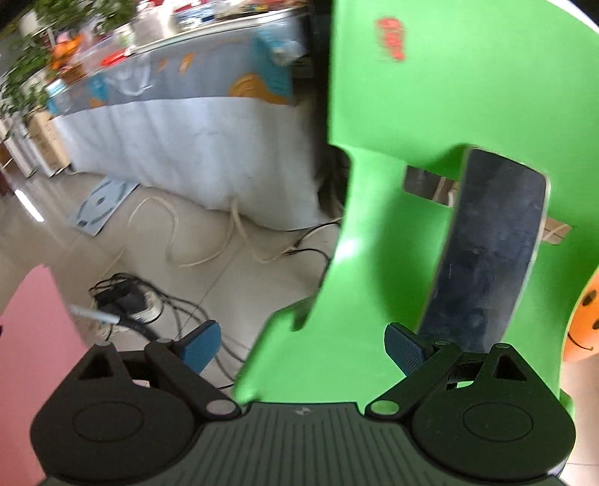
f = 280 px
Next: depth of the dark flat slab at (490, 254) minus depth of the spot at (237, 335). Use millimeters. -344
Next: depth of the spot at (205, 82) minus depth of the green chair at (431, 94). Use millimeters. 216
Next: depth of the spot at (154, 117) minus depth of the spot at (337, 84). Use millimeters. 330
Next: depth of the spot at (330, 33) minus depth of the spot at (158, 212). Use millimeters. -448
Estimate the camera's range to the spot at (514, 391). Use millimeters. 51
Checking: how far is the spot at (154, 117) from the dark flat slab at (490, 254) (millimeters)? 623
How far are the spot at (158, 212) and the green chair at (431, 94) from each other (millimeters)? 754
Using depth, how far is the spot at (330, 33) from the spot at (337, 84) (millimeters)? 210
